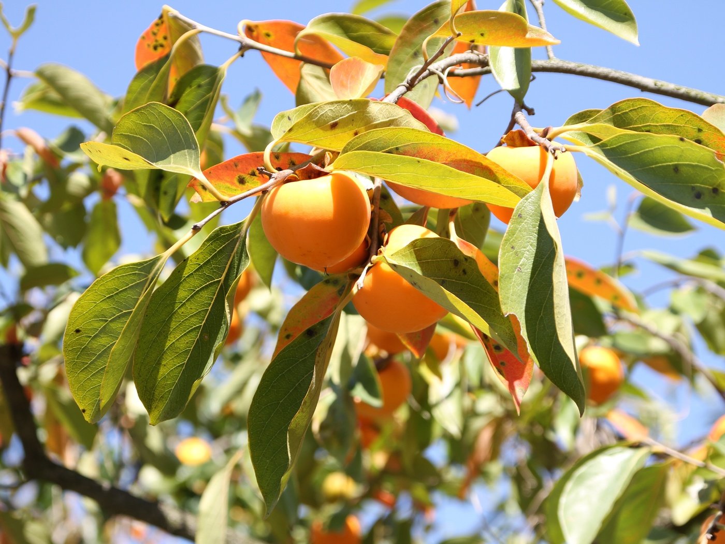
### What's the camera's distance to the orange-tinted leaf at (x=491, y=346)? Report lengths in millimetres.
Roughly 624 mm

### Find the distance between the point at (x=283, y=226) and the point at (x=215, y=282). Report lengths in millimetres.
Roughly 71 mm

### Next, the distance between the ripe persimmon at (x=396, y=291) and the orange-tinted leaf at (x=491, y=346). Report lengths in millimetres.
Roughly 67 mm

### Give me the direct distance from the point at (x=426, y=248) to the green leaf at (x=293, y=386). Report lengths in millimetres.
Roughly 118 mm

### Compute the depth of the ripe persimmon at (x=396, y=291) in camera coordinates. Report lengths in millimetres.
Roughly 615 mm

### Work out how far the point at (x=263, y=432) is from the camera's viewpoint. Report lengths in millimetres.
Roughly 621 mm

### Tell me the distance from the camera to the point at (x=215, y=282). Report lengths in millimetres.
Roughly 638 mm

